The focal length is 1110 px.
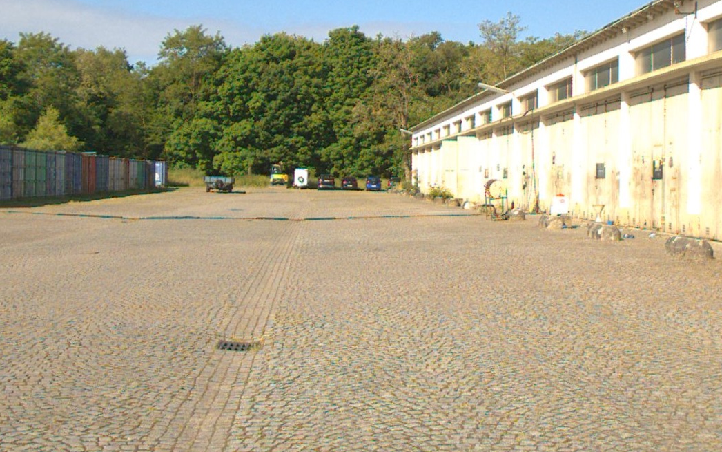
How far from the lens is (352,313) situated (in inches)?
504

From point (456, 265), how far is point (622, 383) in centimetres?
1079

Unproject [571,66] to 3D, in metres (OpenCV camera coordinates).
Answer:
(7.34, -5.31, 38.53)

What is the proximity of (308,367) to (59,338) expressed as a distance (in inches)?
105

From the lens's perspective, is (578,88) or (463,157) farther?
(463,157)

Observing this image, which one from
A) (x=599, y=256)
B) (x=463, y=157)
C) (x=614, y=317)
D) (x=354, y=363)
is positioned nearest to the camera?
(x=354, y=363)

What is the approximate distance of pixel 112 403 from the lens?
770 cm

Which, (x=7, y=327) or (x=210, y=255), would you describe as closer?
(x=7, y=327)

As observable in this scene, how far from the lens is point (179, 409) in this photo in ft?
25.2

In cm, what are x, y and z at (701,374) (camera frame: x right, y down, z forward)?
(260, 108, 848)

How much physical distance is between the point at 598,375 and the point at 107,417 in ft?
12.1

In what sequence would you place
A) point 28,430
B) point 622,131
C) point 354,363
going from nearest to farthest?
1. point 28,430
2. point 354,363
3. point 622,131

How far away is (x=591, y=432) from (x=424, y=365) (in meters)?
2.69

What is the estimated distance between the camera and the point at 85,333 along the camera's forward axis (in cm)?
1084

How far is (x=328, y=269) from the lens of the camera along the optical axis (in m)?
18.6

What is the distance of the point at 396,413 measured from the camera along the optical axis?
739 centimetres

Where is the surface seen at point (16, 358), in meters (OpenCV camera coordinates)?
(-2.85, 1.04, 9.36)

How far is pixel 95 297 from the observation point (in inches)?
552

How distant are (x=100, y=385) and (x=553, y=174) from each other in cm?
3525

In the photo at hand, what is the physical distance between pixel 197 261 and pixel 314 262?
207 centimetres

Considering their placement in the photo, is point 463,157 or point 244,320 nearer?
point 244,320

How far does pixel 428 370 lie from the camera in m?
9.00

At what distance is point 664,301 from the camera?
13206mm
